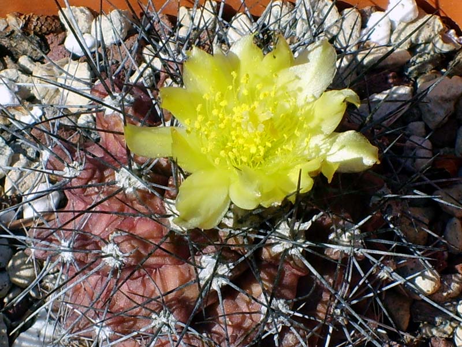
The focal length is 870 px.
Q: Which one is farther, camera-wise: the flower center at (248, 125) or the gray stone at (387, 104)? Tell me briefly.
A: The gray stone, by depth.
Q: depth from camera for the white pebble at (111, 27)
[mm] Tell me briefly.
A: Roughly 234 millimetres from the viewpoint.
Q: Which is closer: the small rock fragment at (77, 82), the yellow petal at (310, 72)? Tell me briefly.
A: The yellow petal is closer.
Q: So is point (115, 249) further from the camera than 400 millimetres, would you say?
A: No.
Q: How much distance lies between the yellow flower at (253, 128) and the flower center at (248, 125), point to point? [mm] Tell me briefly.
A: Just about 1 millimetre.
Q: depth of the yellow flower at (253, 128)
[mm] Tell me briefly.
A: The camera is 163 millimetres from the yellow flower at (253, 128).
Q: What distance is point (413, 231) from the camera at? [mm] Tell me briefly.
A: Roughly 201 millimetres.
